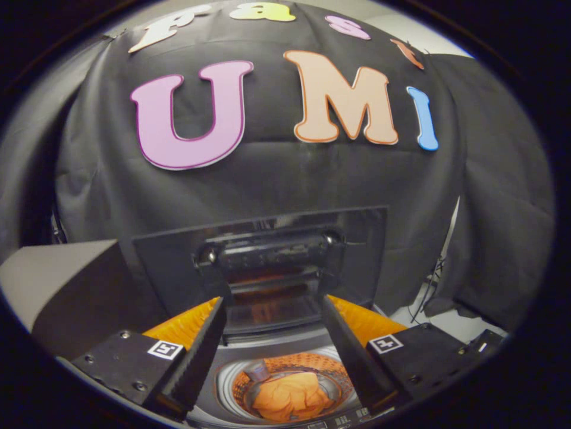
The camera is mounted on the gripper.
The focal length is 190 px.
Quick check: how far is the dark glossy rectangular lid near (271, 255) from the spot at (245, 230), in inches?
Approximately 1.9 inches.
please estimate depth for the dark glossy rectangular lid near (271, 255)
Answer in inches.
It's roughly 9.1 inches from the lens.
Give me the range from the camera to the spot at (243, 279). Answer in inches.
Approximately 9.2 inches.
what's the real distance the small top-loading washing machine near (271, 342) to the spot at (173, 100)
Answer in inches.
Around 22.7 inches.
